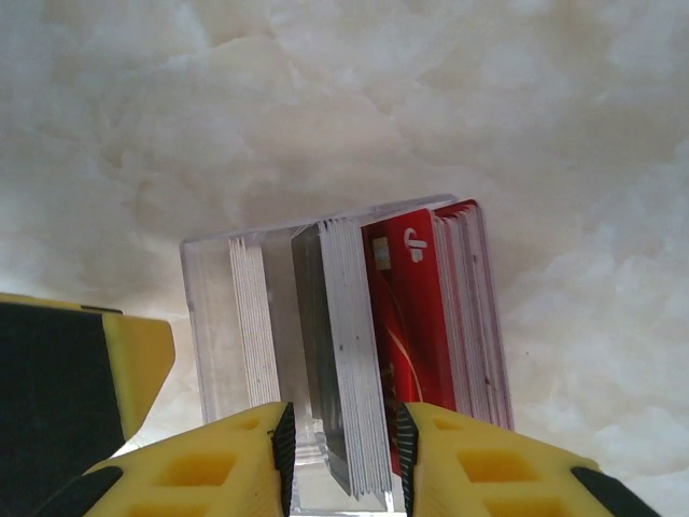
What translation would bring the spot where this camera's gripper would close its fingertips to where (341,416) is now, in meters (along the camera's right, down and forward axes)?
(-0.002, 0.013, 0.039)

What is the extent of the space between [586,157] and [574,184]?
0.52 inches

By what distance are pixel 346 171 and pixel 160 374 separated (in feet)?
0.386

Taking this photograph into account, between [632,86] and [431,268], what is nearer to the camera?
[431,268]

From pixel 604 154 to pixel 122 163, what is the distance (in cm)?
22.9

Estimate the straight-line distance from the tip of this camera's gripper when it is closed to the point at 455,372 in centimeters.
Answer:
4.2

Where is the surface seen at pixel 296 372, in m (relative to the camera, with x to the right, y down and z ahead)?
(-0.023, 0.051, 0.199)

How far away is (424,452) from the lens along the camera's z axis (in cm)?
7.2

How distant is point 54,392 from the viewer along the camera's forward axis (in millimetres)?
100

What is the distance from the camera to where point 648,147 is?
0.617 ft

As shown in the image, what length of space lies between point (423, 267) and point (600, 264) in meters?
0.112

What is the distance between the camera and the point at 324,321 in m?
0.140

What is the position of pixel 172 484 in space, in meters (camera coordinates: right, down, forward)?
(-0.027, 0.035, 0.067)

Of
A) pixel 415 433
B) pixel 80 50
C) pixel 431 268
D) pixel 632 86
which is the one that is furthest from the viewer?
pixel 80 50

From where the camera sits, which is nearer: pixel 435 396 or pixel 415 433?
pixel 415 433

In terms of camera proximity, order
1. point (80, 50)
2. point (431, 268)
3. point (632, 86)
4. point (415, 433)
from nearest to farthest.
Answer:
point (415, 433) < point (431, 268) < point (632, 86) < point (80, 50)

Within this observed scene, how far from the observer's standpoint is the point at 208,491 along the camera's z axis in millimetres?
58

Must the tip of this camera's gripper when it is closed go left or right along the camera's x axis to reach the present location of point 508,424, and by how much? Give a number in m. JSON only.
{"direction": "right", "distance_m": 0.046}

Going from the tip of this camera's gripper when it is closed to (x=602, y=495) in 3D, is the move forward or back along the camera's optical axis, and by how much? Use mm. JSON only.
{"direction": "back", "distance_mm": 37}

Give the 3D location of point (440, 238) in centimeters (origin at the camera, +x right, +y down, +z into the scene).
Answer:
(2.7, -0.7, 12.0)

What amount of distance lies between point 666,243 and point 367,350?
0.499 feet

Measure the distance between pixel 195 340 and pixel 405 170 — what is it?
12.9cm

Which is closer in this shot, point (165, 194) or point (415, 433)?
point (415, 433)

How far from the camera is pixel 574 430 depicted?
7.46 inches

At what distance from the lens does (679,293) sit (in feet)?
0.611

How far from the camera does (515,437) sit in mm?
72

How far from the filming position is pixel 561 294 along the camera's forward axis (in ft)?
0.625
